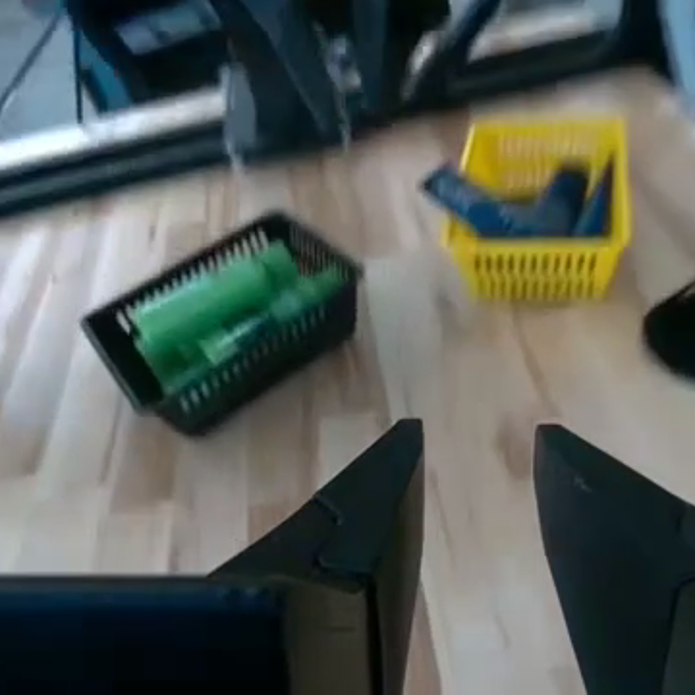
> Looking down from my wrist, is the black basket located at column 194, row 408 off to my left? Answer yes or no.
yes
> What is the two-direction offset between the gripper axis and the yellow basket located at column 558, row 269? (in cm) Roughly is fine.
You'd move 7 cm right and 3 cm down.
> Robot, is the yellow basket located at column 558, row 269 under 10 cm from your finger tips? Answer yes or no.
no
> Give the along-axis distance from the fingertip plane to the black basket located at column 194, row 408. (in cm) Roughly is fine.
The black basket located at column 194, row 408: 23 cm.
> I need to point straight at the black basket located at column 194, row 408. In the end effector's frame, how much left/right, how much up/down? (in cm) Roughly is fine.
You'd move 15 cm left and 10 cm down.
